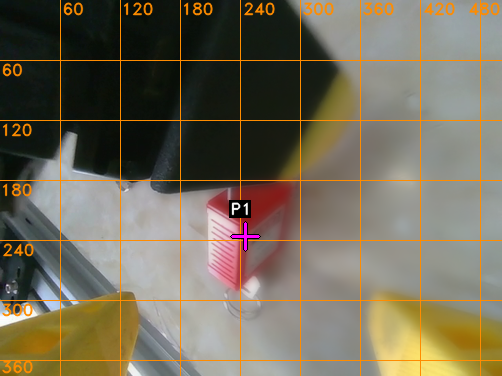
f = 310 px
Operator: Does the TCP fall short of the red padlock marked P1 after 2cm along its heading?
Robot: yes
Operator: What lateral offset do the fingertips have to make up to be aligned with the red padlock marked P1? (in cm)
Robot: Maybe 0.3cm left.
